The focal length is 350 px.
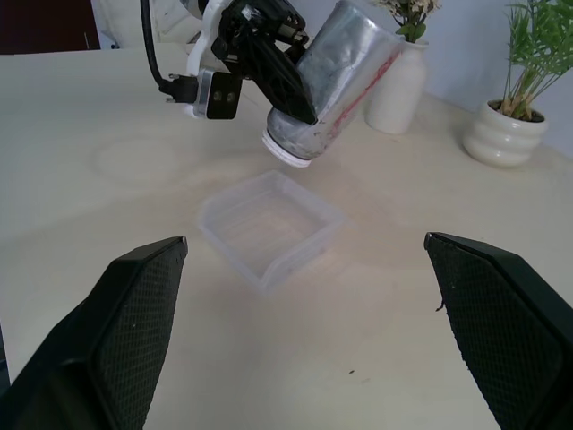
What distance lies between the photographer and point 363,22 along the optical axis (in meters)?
0.231

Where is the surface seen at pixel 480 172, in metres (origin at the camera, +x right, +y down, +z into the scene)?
(0.293, -0.060, 0.521)

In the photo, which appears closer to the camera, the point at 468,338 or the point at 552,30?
the point at 468,338

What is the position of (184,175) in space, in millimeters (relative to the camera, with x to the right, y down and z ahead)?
(-116, -46, 425)

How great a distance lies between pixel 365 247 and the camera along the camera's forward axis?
14.50 inches

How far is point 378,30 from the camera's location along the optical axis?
23.1 cm

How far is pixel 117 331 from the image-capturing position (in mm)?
61

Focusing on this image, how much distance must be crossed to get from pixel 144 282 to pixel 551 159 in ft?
2.324

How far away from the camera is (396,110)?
1.838 feet

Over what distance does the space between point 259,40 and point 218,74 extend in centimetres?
5.2

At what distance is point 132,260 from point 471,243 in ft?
0.261

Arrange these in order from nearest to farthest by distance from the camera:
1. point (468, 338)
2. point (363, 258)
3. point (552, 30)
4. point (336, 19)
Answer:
point (468, 338)
point (336, 19)
point (363, 258)
point (552, 30)

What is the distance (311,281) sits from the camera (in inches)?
12.79

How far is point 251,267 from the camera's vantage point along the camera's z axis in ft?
1.072

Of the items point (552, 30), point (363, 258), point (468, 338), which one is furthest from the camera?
point (552, 30)

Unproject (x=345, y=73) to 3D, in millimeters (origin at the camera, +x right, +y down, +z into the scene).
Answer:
(43, -96, 243)

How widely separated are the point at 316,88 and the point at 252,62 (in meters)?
0.053

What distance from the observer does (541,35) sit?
46.6 cm

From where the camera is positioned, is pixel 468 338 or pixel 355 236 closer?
pixel 468 338

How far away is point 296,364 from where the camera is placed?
0.260 m

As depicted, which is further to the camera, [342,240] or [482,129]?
[482,129]

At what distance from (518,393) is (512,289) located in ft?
0.062

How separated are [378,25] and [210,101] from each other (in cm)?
14.4
